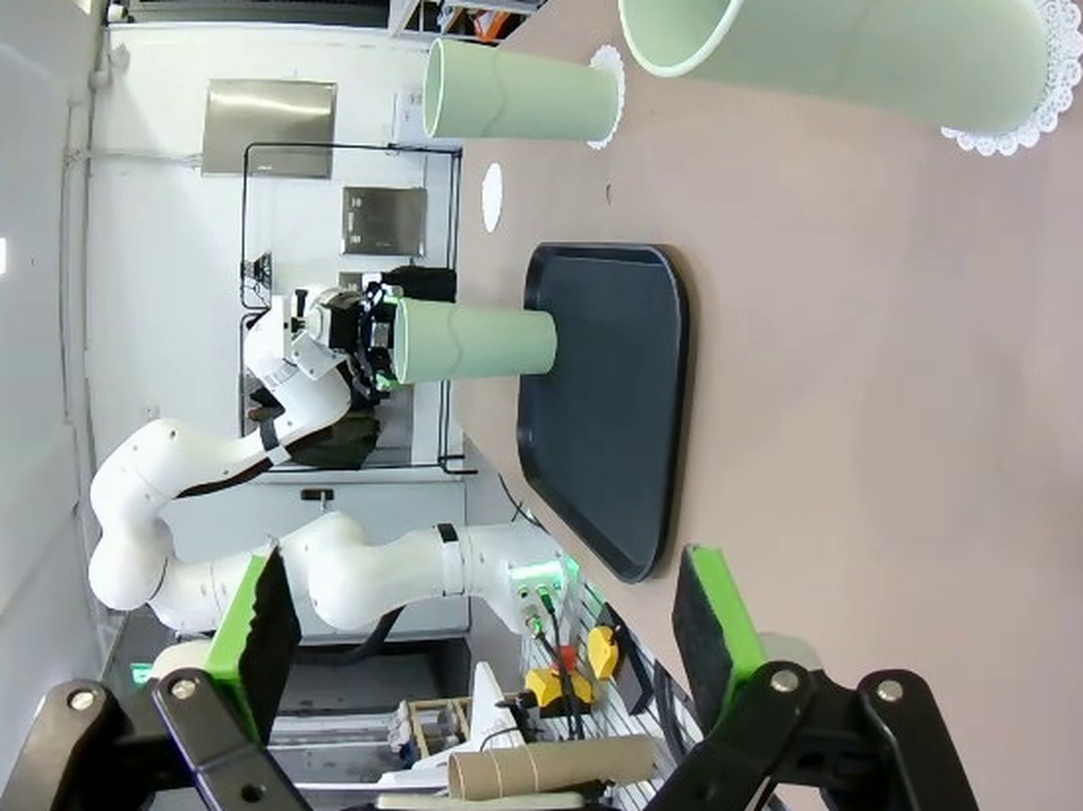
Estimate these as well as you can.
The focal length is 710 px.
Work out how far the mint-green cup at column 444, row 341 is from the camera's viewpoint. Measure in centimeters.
68.8
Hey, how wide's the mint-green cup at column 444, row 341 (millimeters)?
69
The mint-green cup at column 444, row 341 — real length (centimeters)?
16.5
